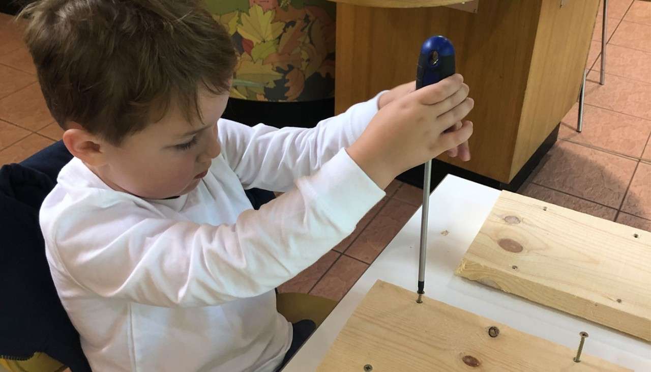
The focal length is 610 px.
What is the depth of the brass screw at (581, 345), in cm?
62.4
